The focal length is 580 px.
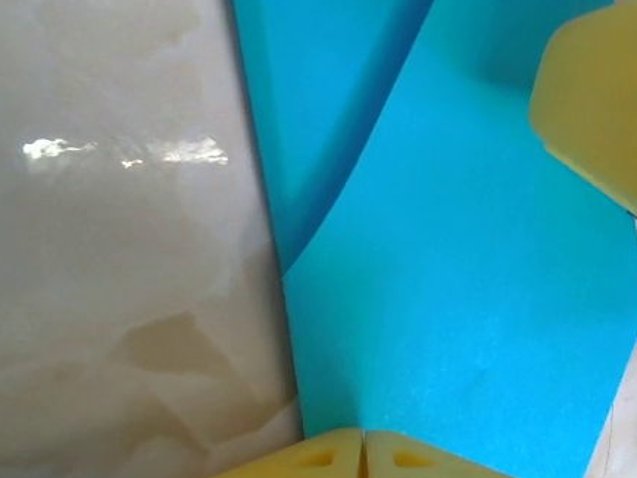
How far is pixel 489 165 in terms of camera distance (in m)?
0.102

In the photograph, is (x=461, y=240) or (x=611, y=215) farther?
(x=611, y=215)

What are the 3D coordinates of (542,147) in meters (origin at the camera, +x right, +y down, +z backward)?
(0.043, -0.018, -0.109)

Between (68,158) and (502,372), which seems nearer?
(68,158)

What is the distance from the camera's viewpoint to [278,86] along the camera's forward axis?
76mm

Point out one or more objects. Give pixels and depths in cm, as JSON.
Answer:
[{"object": "paper", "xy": [472, 315], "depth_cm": 10.7}]

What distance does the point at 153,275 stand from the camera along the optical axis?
0.071 m

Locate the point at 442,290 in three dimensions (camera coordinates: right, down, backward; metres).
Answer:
(0.022, 0.009, -0.101)

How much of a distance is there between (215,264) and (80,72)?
0.027 m

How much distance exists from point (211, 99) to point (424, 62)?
1.43 inches

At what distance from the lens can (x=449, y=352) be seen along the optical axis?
105 millimetres

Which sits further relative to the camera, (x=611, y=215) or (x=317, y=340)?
(x=611, y=215)

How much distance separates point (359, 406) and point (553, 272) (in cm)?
5.5

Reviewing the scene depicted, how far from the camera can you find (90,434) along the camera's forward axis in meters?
0.070

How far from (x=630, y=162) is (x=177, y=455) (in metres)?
0.069

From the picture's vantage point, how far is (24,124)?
60mm

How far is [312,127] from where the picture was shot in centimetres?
8.0

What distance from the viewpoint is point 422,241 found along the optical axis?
0.096 metres
